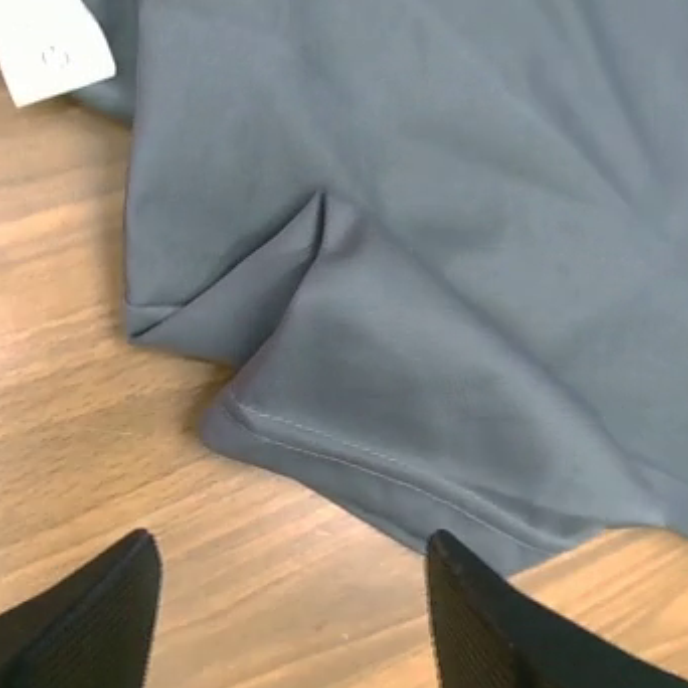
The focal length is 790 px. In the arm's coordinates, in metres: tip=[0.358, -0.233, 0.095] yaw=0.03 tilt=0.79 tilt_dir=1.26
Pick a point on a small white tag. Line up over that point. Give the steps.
Small white tag: pixel (49, 43)
Going straight down, the gripper lands at: (209, 478)
Gap right in the image ≈ -0.038 m
Gap up in the image ≈ 0.106 m
Image right, in the arm's axes = (cos(yaw), sin(yaw)) = (cos(0.03), sin(0.03)) = (1.000, 0.030)
Image up, in the arm's axes = (-sin(yaw), cos(yaw)) = (-0.030, 1.000)
Move = gap right × image right + gap up × image up = -0.038 × (1.000, 0.030) + 0.106 × (-0.030, 1.000) = (-0.041, 0.105) m
New position = tip + move = (0.358, -0.233) + (-0.041, 0.105) = (0.317, -0.128) m
Length of the move = √((-0.041)² + 0.105²) = 0.113 m
Lined up to begin with (within 0.02 m)? 0.113 ≥ 0.02, so no
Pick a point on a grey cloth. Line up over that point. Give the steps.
Grey cloth: pixel (560, 250)
Going straight down, the gripper lands at: (209, 478)
Gap right in the image ≈ 0.112 m
Gap up in the image ≈ 0.066 m
Image right, in the arm's axes = (cos(yaw), sin(yaw)) = (cos(0.03), sin(0.03)) = (1.000, 0.030)
Image up, in the arm's axes = (-sin(yaw), cos(yaw)) = (-0.030, 1.000)
Move = gap right × image right + gap up × image up = 0.112 × (1.000, 0.030) + 0.066 × (-0.030, 1.000) = (0.110, 0.069) m
New position = tip + move = (0.358, -0.233) + (0.110, 0.069) = (0.468, -0.164) m
Length of the move = √(0.110² + 0.069²) = 0.130 m
Lined up to begin with (within 0.02 m)? 0.130 ≥ 0.02, so no
